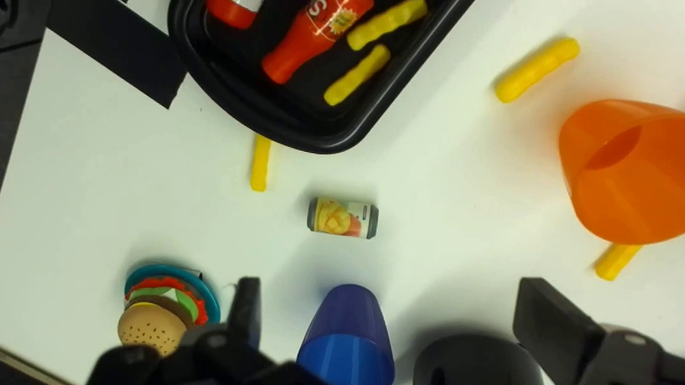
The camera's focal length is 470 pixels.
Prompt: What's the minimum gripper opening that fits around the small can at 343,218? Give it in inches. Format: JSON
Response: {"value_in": 1.0}

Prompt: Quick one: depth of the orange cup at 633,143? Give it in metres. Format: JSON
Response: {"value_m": 0.315}

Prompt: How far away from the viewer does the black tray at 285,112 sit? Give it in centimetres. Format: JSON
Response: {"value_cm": 33.4}

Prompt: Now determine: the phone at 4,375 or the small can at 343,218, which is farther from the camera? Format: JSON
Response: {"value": "phone"}

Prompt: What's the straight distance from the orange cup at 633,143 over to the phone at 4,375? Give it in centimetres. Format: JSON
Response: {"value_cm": 65.5}

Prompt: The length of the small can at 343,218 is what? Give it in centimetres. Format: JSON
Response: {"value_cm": 5.3}

